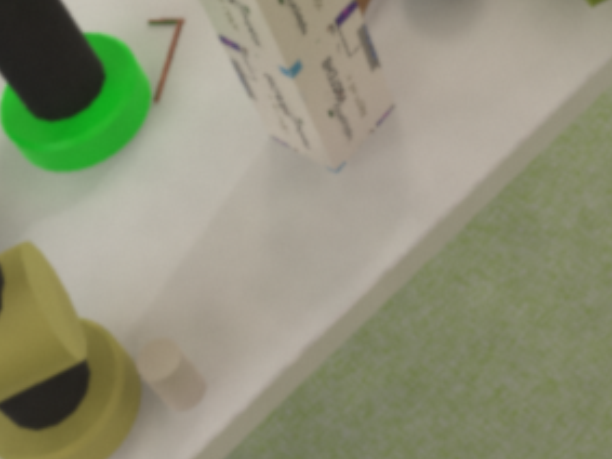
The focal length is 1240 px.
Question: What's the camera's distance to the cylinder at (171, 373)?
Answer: 0.75 metres.

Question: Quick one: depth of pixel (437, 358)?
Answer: 1.56 metres.

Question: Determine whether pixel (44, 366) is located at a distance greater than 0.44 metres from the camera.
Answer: Yes.

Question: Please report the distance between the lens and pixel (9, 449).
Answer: 0.77 metres.

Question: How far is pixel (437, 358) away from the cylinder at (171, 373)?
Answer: 0.85 metres.

